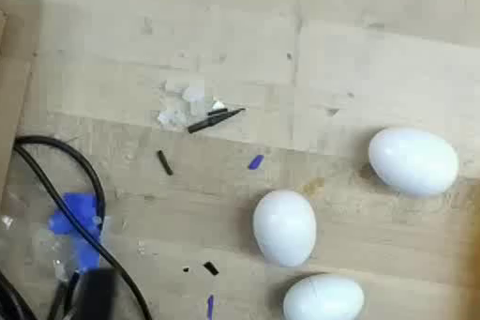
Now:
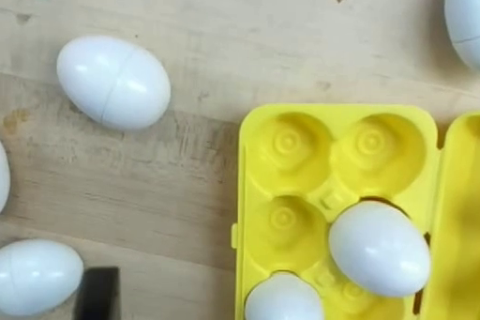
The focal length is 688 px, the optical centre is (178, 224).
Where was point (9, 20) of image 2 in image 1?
[321, 113]
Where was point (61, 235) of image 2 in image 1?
[339, 268]
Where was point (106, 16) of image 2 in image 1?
[399, 107]
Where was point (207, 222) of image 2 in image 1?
[457, 254]
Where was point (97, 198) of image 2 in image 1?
[370, 240]
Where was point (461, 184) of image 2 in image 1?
out of view
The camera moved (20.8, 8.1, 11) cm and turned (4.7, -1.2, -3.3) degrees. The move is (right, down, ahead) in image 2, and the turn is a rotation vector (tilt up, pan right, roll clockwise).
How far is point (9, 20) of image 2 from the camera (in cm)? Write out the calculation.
In image 1: (321, 113)
Lens distortion: small
Without the rotation = (321, 113) rotated by (-4.7, 1.2, 3.3) degrees = (339, 179)
Parallax in x = 339 - 9 = 330 px
Pixels from centre = 339 - 178 = 161 px
Depth = (focal length * move right - pixels from centre * move ahead) / parallax = (688 * 20.8 - 161 * 11) / 330 = (14310.4 - 1771) / 330 = 12539.4 / 330 = 38.0 cm
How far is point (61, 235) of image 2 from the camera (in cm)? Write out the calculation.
In image 1: (339, 268)
Lens distortion: small
Without the rotation = (339, 268) rotated by (-4.7, 1.2, 3.3) degrees = (351, 335)
Parallax in x = 351 - 61 = 290 px
Pixels from centre = 351 - 178 = 173 px
Depth = (focal length * move right - pixels from centre * move ahead) / parallax = (688 * 20.8 - 173 * 11) / 290 = (14310.4 - 1903) / 290 = 12407.4 / 290 = 42.8 cm
